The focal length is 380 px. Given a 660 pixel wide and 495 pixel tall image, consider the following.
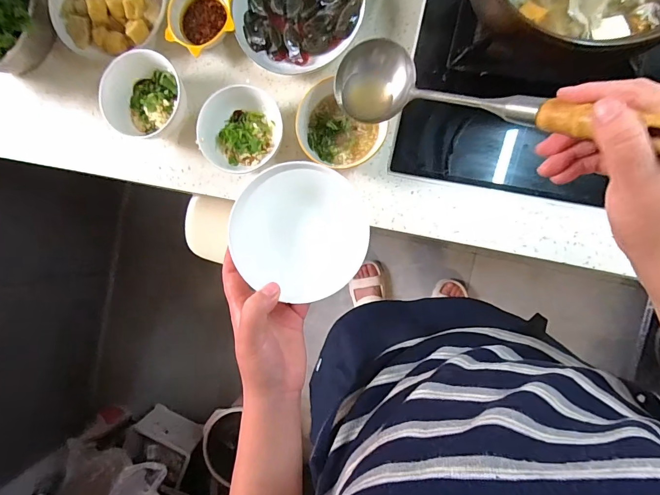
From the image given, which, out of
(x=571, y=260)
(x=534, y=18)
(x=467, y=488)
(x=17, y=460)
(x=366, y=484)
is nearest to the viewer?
(x=467, y=488)

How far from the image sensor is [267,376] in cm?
34.4

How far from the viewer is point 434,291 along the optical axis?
4.541ft

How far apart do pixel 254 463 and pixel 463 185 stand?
1.526ft

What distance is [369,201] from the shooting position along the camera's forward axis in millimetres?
595

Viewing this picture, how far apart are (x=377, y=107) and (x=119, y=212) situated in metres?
1.230

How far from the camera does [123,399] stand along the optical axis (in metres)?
1.484

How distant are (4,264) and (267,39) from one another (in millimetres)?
937

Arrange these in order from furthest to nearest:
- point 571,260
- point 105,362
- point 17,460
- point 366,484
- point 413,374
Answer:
point 105,362 > point 17,460 > point 571,260 > point 413,374 > point 366,484

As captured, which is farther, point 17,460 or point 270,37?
point 17,460

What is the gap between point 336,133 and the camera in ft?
1.829

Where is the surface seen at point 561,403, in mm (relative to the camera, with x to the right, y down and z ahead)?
(172, 116, 293)

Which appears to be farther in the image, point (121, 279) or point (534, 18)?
point (121, 279)

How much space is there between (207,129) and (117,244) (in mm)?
1058

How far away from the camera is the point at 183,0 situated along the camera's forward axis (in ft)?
1.884

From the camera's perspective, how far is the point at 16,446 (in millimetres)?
1079

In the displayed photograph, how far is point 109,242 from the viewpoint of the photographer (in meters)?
1.362

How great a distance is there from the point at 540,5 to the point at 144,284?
5.067 feet

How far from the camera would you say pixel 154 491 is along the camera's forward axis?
102.5 cm

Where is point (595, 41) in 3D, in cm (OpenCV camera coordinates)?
(27.7, -21.7, 41.6)

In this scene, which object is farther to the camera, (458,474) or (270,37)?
(270,37)

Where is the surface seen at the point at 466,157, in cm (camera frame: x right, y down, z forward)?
(20.0, -13.4, 57.1)

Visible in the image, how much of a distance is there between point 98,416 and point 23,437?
293 mm
